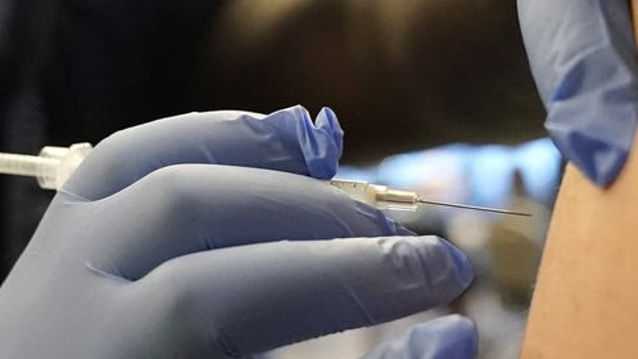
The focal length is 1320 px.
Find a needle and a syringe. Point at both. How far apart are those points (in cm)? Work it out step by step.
Needle: at (471, 207), depth ~ 27.3 cm
Syringe: at (69, 162), depth ~ 31.2 cm
Offset across the image ~ 9.0 cm
Depth offset = 31.2 - 27.3 = 3.9 cm
Total distance = sqrt(offset across the image**2 + depth offset**2) = sqrt(9.0**2 + 3.9**2) = 9.8 cm
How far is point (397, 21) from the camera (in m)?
0.373
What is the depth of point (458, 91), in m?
0.376
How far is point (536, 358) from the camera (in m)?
0.240
